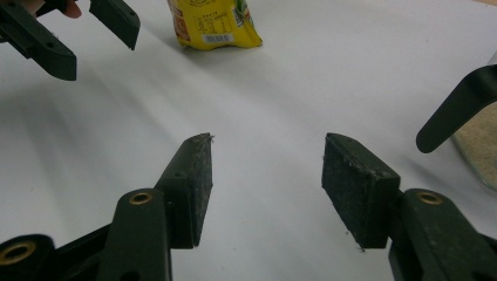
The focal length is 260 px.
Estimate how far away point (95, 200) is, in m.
0.20
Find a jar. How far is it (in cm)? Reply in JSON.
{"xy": [477, 143], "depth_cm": 17.5}
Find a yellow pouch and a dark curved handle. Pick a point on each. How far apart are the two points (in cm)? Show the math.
Yellow pouch: at (215, 22), depth ≈ 25.3 cm
Dark curved handle: at (457, 109), depth ≈ 13.2 cm
Gap in the image plane ≈ 17.5 cm
Depth gap = 25.3 - 13.2 = 12.1 cm
Distance = √(gap in the image plane² + depth gap²) = √(17.5² + 12.1²) = 21.3 cm
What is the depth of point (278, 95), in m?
0.24
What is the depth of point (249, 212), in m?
0.18
